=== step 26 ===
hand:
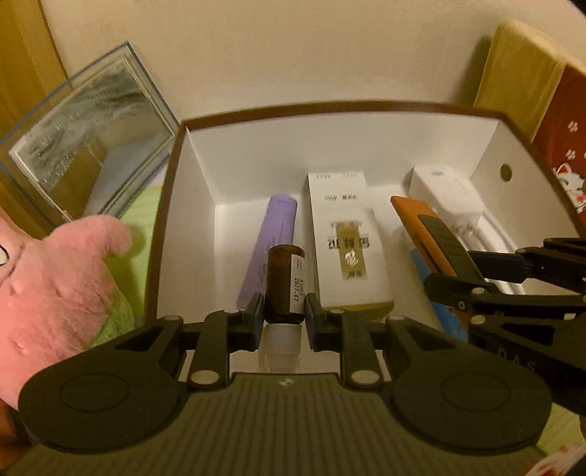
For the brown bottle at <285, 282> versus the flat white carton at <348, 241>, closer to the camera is the brown bottle.
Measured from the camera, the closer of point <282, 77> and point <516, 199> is point <516, 199>.
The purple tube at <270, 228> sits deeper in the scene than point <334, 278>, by 44 mm.
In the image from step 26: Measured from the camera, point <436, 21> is 260 mm away.
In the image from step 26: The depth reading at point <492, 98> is 274 mm.
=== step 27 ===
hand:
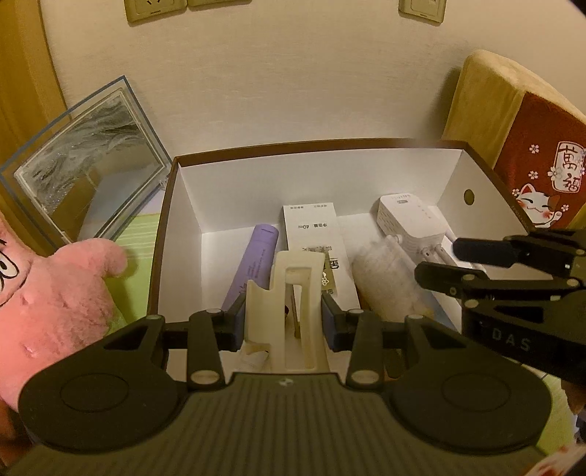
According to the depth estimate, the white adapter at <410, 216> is 291 mm from the camera.
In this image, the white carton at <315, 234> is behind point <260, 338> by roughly 150 mm.
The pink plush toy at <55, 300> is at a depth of 142 mm.
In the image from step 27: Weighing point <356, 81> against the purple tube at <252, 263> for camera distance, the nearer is the purple tube at <252, 263>.
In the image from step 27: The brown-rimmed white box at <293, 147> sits 253 mm from the camera.
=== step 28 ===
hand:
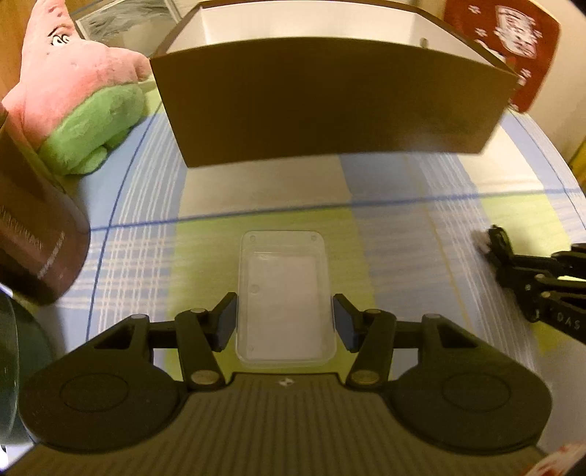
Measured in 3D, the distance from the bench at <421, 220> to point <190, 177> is 211 mm.
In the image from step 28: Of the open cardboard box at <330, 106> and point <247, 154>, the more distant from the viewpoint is point <247, 154>.
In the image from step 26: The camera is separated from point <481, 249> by 246 mm.
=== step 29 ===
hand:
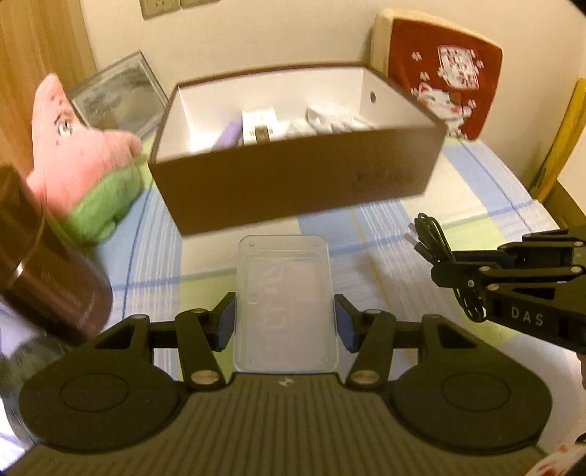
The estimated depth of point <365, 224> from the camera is 330 mm.
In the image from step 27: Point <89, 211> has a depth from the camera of 276 mm.
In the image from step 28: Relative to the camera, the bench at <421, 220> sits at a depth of 214 mm.
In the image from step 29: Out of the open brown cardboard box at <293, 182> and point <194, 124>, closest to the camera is the open brown cardboard box at <293, 182>.
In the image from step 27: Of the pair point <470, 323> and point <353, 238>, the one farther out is point <353, 238>.
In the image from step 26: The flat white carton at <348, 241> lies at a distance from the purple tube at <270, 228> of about 73 mm.
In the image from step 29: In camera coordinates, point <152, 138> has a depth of 486 mm.
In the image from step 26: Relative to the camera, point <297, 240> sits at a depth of 259 mm.
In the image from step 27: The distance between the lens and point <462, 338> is 70 mm.
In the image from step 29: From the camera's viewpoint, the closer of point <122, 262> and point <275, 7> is point <122, 262>.
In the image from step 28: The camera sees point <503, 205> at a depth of 223 mm.
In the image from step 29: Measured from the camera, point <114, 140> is 307 mm away.
